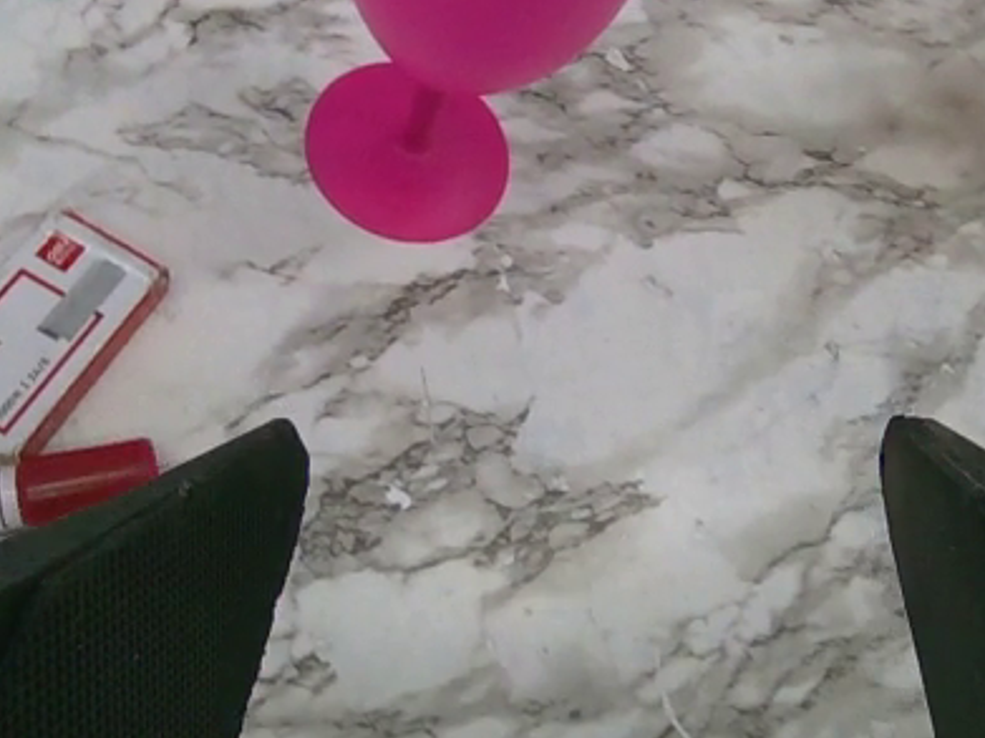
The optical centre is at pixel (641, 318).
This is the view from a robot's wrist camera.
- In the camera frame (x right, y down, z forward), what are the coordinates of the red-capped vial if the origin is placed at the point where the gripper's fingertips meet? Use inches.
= (-6.1, 1.1, 4.7)
